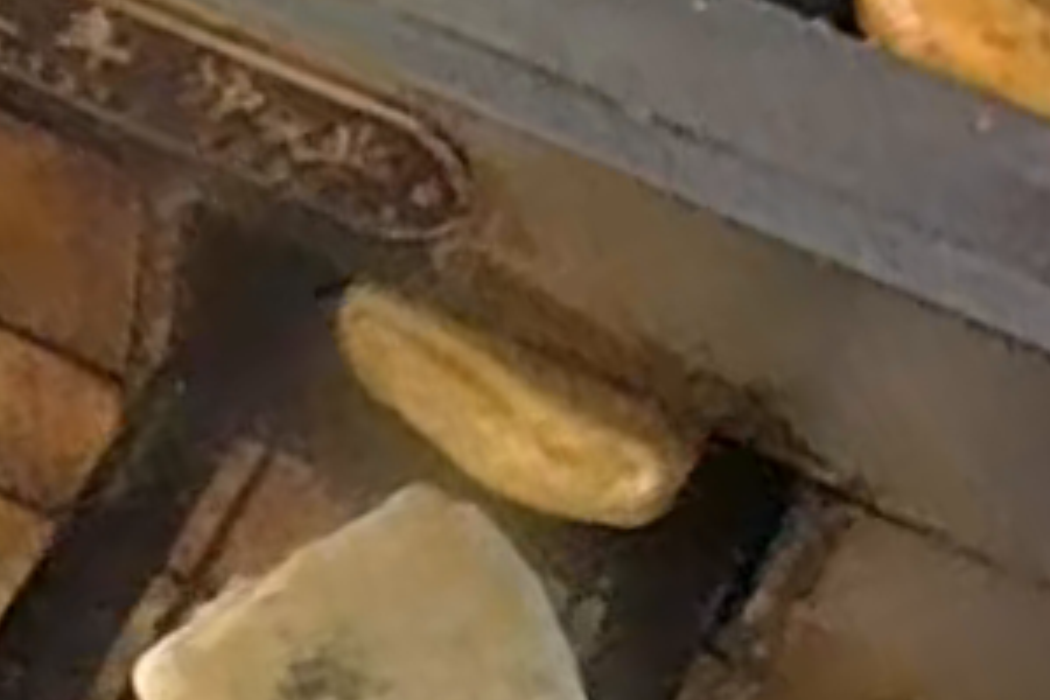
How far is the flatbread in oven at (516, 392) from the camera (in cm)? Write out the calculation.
Endpoints: (336, 339), (680, 494)
Actual size ≈ 10.7 cm
Apparent size = √((680 - 336)² + (494 - 339)²) = 377 px
Focal length ≈ 2180 px
Depth = focal length · actual size / apparent size = 2180 · 10.7 / 377 = 61.9 cm
